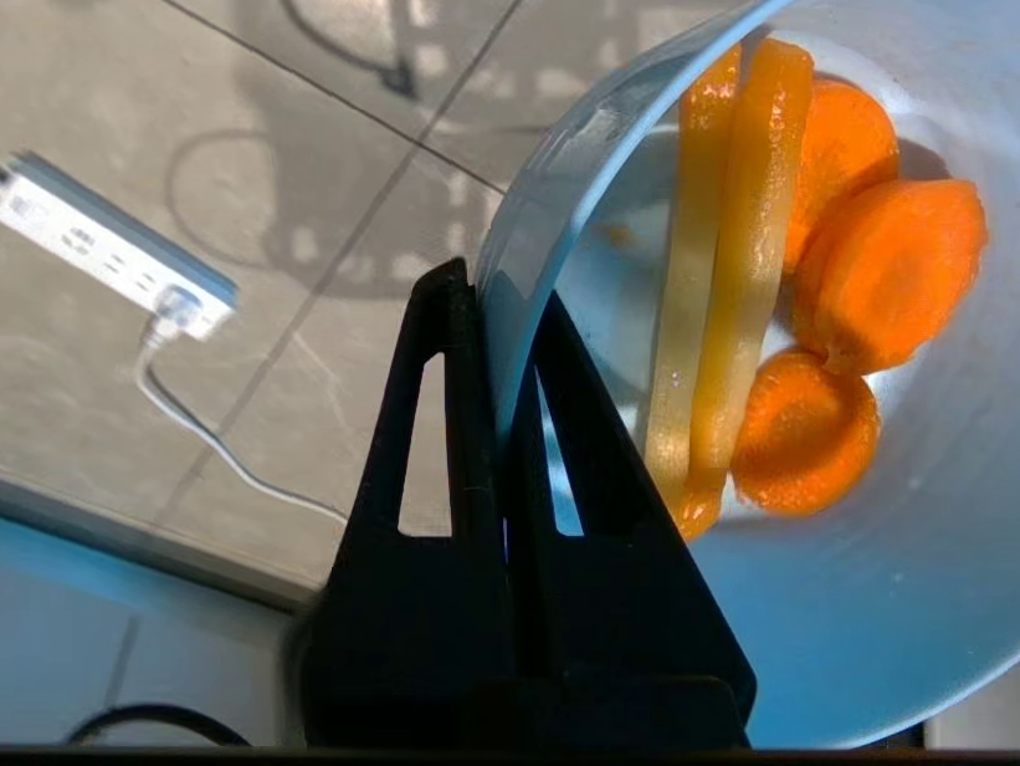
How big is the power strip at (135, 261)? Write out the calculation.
True span ≈ 20.9 cm
Opposite edges: (7, 181), (225, 318)
Span in pixels = √((225 − 7)² + (318 − 181)²) = 257 px
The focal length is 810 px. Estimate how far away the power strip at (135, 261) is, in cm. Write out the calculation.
Distance from the camera = focal length × true span ÷ span in pixels = 810 × 20.9 ÷ 257 = 65.9 cm
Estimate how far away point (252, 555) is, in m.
1.03
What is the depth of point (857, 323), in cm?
14.0
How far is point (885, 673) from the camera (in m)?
0.14
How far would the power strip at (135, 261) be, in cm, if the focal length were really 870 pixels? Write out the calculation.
Distance from the camera = focal length × true span ÷ span in pixels = 870 × 20.9 ÷ 257 = 70.8 cm
